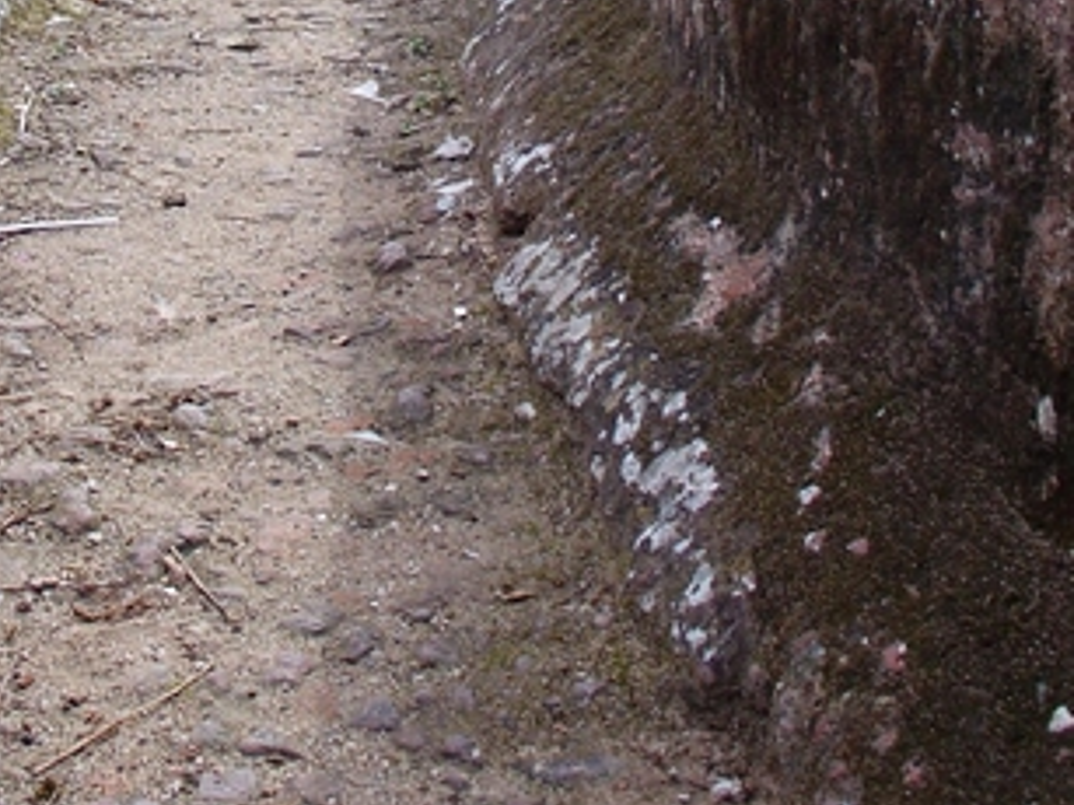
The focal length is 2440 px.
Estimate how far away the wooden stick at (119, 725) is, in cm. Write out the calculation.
Edges: (31, 781), (208, 666)
True size: about 27.4 cm
Apparent size = sqrt((208 - 31)^2 + (781 - 666)^2) = 211 px
Depth = focal length * true size / apparent size = 2440 * 27.4 / 211 = 316.9 cm
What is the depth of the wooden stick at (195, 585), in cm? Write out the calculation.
Edges: (164, 554), (237, 627)
True size: about 15.1 cm
Apparent size = sqrt((237 - 164)^2 + (627 - 554)^2) = 103 px
Depth = focal length * true size / apparent size = 2440 * 15.1 / 103 = 357.7 cm
